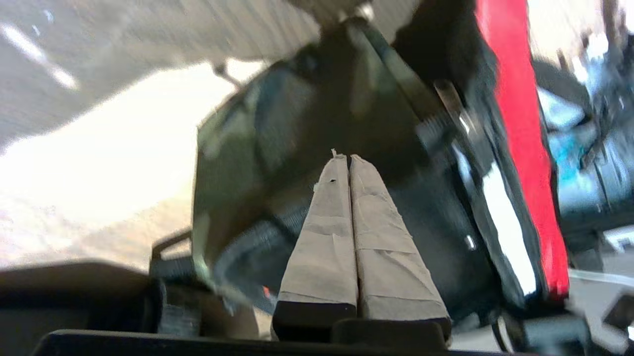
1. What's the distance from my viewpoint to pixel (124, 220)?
37.5 centimeters
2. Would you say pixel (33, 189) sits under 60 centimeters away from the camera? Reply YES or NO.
YES
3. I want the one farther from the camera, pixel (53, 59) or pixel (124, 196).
pixel (124, 196)
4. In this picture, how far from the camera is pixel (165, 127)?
30.3 centimeters
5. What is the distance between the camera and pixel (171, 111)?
29.4 centimeters
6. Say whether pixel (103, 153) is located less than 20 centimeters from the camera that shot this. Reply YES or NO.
NO
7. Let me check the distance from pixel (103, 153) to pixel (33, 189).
8.6 centimeters
